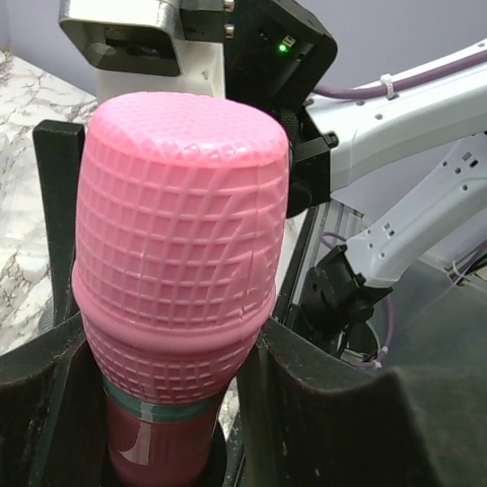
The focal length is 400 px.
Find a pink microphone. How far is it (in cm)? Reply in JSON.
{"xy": [182, 205], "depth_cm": 6.3}
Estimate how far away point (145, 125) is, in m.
0.064
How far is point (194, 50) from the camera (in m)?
0.153
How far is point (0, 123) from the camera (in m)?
0.686
